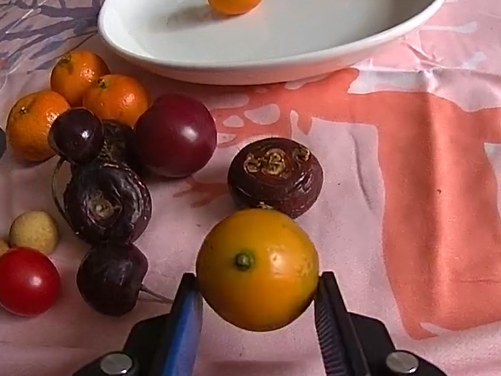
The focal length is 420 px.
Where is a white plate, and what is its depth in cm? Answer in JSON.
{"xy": [306, 30], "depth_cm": 26.1}
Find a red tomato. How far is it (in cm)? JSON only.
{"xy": [24, 280], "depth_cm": 15.1}
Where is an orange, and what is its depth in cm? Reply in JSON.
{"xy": [257, 264], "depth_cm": 10.5}
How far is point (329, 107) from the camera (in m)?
0.218
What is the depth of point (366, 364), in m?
0.078
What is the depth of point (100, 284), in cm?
14.9
